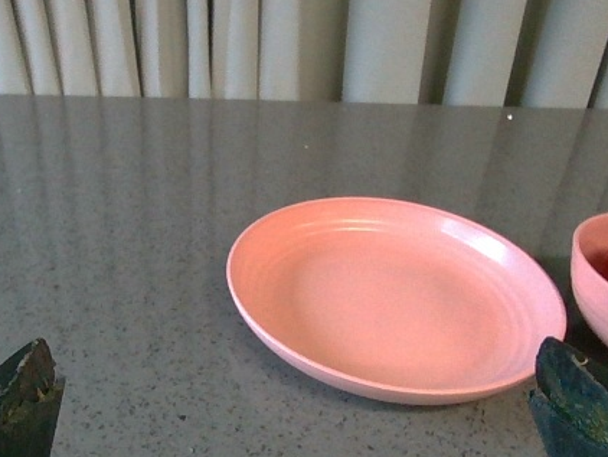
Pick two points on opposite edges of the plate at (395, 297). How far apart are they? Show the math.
Real size ≈ 19.0 cm
Opposite edges: (227, 267), (563, 335)
Size in the image = √((563 - 227)² + (335 - 267)²) = 343 px
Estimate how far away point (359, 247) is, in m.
0.42
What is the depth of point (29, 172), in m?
0.53
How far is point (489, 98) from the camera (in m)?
0.73
